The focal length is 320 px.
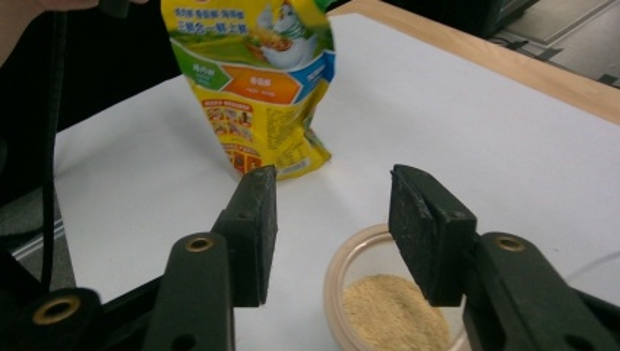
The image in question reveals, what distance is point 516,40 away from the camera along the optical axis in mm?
1573

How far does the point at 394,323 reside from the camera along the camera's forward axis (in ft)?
0.663

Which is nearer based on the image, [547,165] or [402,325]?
[402,325]

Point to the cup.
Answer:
[388,307]

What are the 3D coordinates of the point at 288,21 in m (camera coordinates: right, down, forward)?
(-0.013, -0.101, 0.207)

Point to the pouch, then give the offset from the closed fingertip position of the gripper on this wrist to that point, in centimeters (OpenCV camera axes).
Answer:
(256,75), offset (-4.9, -8.3, 13.2)

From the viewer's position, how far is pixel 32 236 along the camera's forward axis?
1138 millimetres

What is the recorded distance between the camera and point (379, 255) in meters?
0.252

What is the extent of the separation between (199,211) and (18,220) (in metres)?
1.310

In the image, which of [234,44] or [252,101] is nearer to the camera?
[234,44]

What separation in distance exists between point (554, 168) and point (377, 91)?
20.3 cm

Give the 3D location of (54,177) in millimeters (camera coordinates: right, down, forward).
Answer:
(-308, 3, 382)

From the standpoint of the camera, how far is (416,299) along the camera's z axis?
8.49 inches

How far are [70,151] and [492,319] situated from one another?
49.0cm

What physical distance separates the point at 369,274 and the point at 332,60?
15.9 cm

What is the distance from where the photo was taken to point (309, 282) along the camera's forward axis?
26.1 centimetres

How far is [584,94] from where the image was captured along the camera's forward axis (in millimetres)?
373

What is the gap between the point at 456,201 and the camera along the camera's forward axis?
8.2 cm

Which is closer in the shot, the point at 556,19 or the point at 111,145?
the point at 111,145
